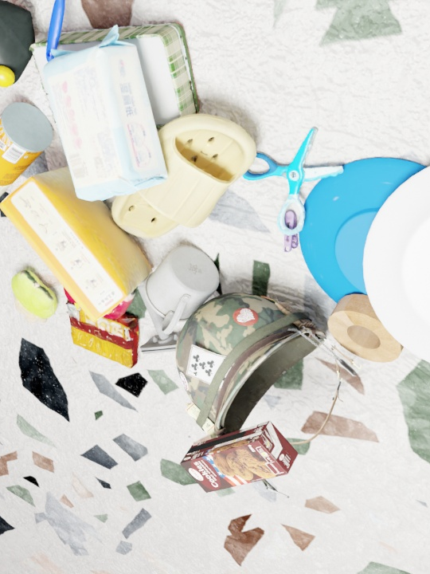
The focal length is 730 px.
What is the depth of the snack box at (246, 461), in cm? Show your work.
Opposite edges: (189, 474), (291, 444)
Physical size across the line of sight ≈ 12.3 cm
Size in pixels = √((291 - 189)² + (474 - 444)²) = 106 px
Depth = focal length · physical size / size in pixels = 730 · 12.3 / 106 = 84.7 cm
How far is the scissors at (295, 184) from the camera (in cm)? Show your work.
Opposite edges: (256, 154), (304, 222)
Physical size across the line of sight ≈ 9.6 cm
Size in pixels = √((304 - 256)² + (222 - 154)²) = 83 px
Depth = focal length · physical size / size in pixels = 730 · 9.6 / 83 = 84.4 cm
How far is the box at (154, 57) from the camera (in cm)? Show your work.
Opposite edges: (38, 69), (189, 54)
Physical size across the line of sight ≈ 18.3 cm
Size in pixels = √((189 - 38)² + (69 - 54)²) = 152 px
Depth = focal length · physical size / size in pixels = 730 · 18.3 / 152 = 87.9 cm
